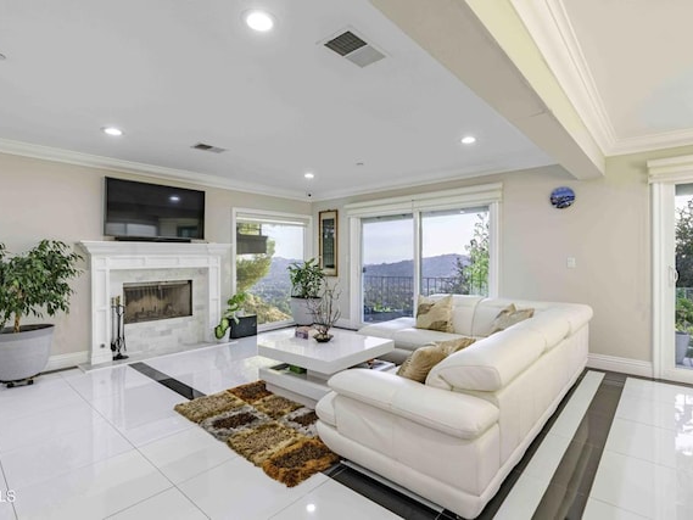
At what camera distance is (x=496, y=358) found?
175 cm

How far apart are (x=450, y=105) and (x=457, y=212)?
256 cm

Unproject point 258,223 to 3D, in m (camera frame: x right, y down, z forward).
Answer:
(-1.56, -0.65, 6.40)

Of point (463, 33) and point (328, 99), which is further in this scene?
point (328, 99)

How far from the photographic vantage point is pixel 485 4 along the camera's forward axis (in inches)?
53.2

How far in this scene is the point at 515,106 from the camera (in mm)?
2110

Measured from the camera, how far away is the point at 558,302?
156 inches

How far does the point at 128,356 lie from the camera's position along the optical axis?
4704mm

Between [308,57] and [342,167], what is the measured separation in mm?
2755

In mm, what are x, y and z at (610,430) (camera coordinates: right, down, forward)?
(1962, 1264, 2610)

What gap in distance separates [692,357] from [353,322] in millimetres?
4484

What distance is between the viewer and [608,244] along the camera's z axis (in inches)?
155

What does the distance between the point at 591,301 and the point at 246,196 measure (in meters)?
5.17

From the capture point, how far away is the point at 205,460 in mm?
2295

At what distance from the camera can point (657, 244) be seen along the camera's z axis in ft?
12.1

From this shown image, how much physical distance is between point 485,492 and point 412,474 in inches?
13.5

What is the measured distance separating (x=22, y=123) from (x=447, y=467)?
4.47m

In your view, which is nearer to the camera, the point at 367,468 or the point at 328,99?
the point at 367,468

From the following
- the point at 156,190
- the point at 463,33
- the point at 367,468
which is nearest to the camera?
the point at 463,33

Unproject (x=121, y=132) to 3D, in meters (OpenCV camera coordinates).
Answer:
(-2.24, -1.27, 3.59)

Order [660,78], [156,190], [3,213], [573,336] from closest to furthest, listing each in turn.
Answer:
[660,78]
[573,336]
[3,213]
[156,190]

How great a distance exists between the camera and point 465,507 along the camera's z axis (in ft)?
5.33

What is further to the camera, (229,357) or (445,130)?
(229,357)
